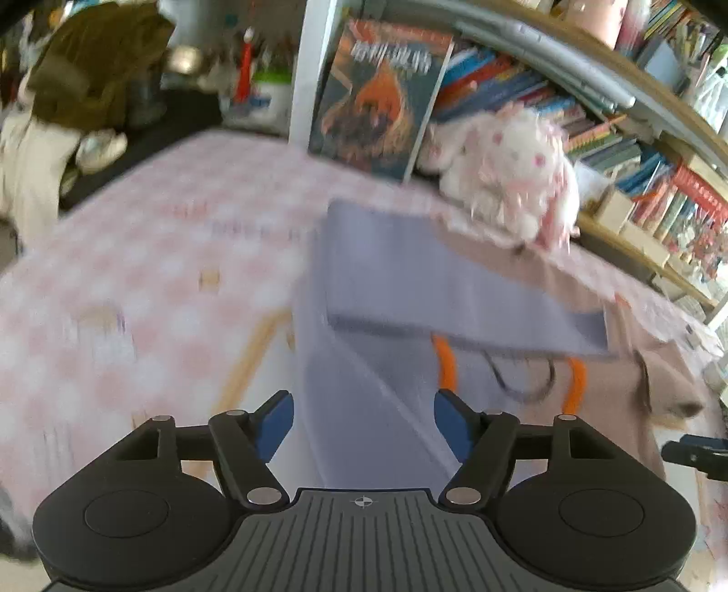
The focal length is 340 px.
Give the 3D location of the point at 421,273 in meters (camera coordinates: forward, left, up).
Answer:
(0.317, -0.053, 0.038)

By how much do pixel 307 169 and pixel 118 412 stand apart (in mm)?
392

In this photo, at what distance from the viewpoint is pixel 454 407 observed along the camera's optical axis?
0.367 ft

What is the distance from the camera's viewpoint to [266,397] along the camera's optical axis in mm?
215

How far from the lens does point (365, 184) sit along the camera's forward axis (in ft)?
1.465

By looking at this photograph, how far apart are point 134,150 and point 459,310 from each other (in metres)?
0.491

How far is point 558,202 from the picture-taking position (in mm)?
386

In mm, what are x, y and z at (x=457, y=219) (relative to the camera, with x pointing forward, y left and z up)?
(432, -123, 127)

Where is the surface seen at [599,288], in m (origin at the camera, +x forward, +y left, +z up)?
(0.407, -0.339, 0.037)

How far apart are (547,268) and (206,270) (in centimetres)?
38.5

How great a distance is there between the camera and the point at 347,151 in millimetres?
458

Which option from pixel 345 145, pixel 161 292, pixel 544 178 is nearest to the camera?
pixel 161 292

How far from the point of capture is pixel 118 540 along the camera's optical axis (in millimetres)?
38

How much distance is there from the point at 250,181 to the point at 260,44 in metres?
0.476

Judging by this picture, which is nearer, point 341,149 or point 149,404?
point 149,404

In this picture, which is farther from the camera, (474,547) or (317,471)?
(317,471)

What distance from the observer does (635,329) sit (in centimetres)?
36.7

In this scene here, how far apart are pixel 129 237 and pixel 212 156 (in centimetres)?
21.9

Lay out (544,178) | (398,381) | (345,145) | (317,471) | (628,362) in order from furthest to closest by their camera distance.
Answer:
(345,145), (544,178), (628,362), (398,381), (317,471)

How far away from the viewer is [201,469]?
16.5cm

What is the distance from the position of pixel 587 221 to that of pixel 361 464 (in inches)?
21.40

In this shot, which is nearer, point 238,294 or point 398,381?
point 398,381

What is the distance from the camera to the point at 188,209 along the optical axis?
1.106ft
